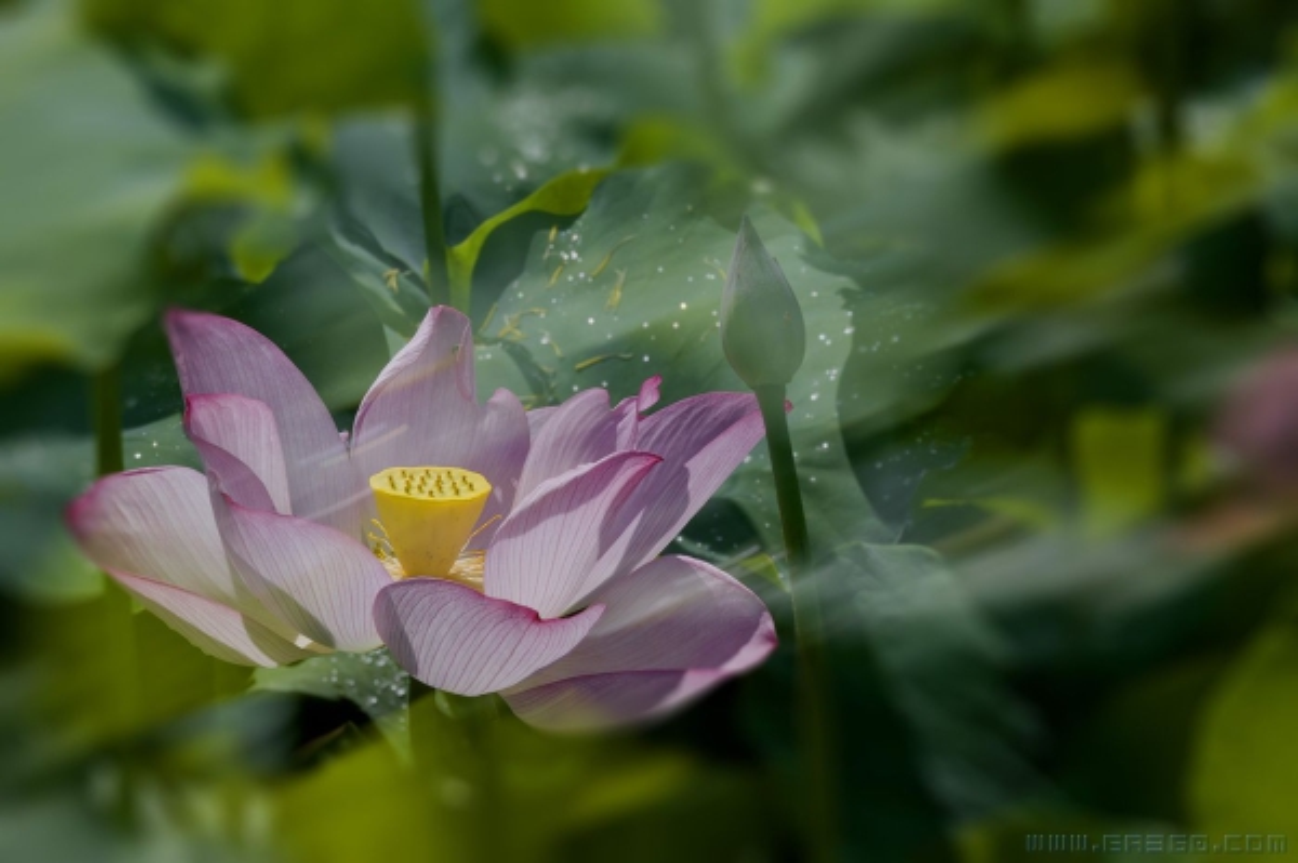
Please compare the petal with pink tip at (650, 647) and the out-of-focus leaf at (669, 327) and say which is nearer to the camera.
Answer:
petal with pink tip
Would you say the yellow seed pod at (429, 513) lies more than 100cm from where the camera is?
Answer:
no
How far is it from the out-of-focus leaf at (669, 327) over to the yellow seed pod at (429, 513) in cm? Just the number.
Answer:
14.7
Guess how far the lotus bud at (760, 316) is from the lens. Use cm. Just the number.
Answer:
60.1
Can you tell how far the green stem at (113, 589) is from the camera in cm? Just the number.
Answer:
60.7
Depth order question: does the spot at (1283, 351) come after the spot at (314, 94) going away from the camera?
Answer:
no
